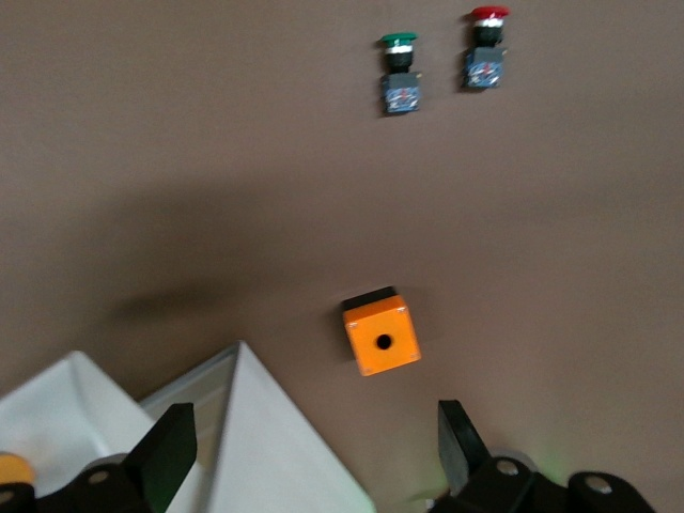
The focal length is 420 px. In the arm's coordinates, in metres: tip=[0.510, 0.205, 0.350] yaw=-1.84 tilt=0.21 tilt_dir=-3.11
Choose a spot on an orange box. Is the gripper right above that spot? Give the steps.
Orange box: at (378, 325)
Spot straight below the gripper: (313, 216)
Offset right in the picture ≈ 0.072 m
Offset up in the picture ≈ -0.119 m
Picture right, in the arm's axes = (cos(yaw), sin(yaw)) = (cos(-1.84), sin(-1.84)) = (-0.266, -0.964)
Picture up, in the arm's axes = (-sin(yaw), cos(yaw)) = (0.964, -0.266)
Move = offset right × picture right + offset up × picture up = 0.072 × (-0.266, -0.964) + (-0.119) × (0.964, -0.266) = (-0.134, -0.038) m
Goal = tip + move = (0.510, 0.205) + (-0.134, -0.038) = (0.376, 0.167) m
Length of the move = √((-0.134)² + (-0.038)²) = 0.139 m
Lined up (within 0.02 m)? 0.139 ≥ 0.02, so no
